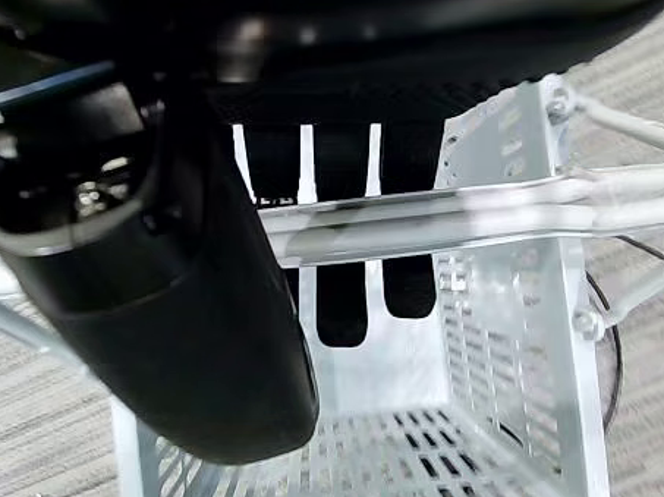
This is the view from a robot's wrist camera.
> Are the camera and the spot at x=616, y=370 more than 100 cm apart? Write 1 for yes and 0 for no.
0
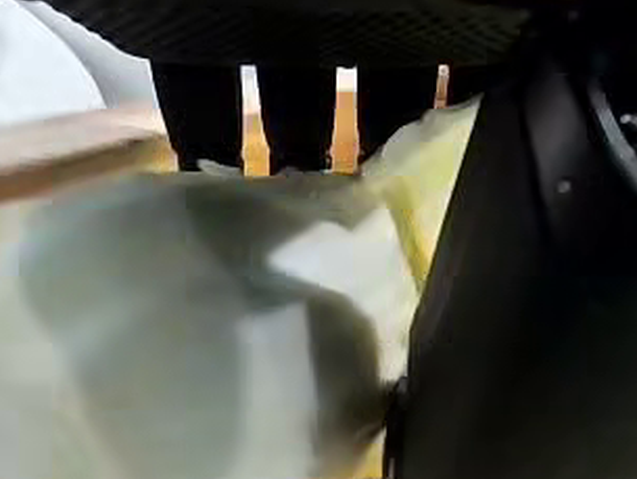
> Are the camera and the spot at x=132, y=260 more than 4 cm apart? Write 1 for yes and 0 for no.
1
